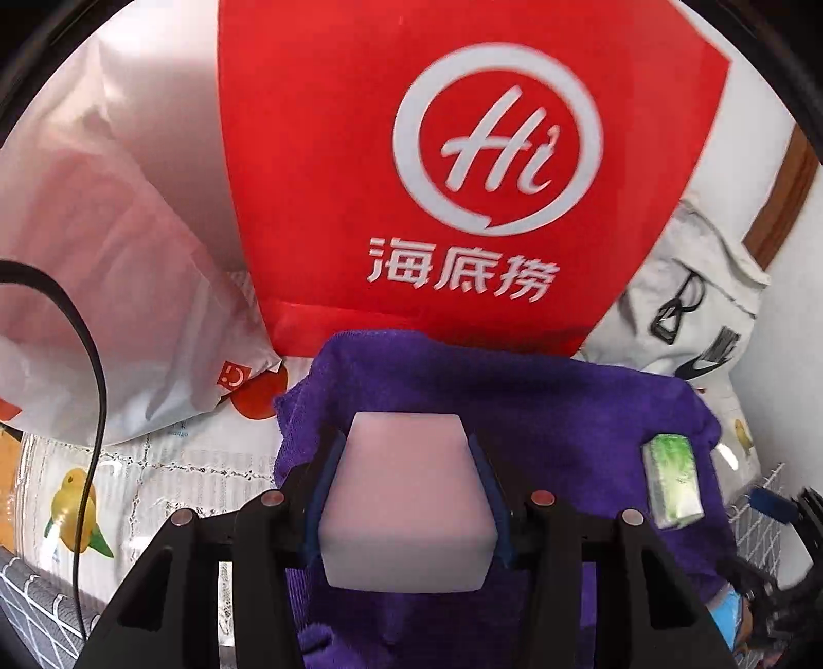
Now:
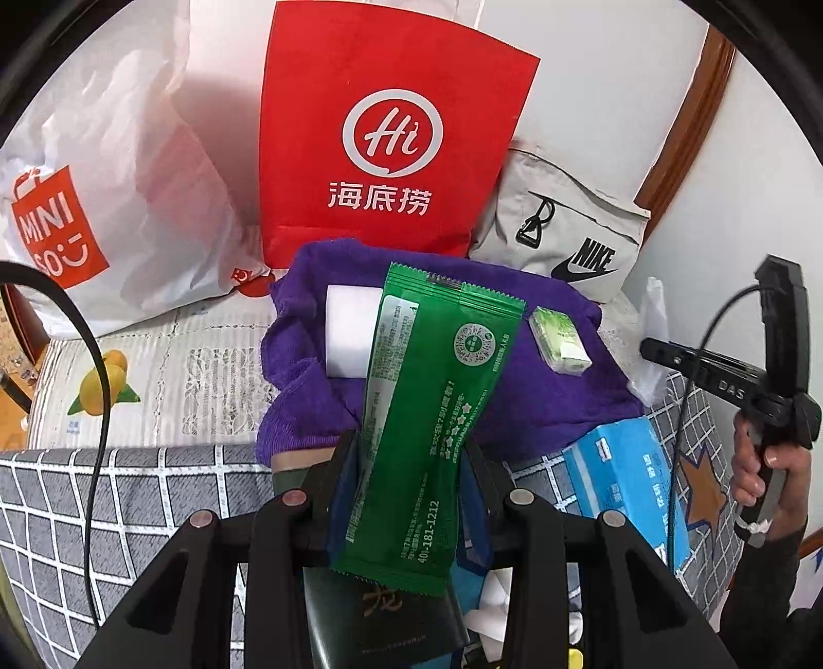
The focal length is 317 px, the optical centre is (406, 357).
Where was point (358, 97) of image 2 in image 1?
[429, 57]
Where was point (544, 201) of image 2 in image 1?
[690, 276]
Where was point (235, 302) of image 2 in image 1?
[223, 430]
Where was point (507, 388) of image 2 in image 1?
hidden
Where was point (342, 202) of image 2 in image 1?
[395, 275]
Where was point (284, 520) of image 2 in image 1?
on the gripper
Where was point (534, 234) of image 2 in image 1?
[670, 324]
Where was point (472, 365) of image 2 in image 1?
moved
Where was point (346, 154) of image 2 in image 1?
[401, 181]
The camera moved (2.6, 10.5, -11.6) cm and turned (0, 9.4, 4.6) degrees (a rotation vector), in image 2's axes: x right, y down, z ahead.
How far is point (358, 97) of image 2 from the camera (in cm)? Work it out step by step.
Same point in image 1: (429, 57)
Lens distortion: too large to triangulate
Estimated depth ≈ 18.4 cm
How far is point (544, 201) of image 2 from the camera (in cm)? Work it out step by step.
Same point in image 1: (690, 276)
Lens distortion: too large to triangulate
Estimated depth ≈ 31.9 cm
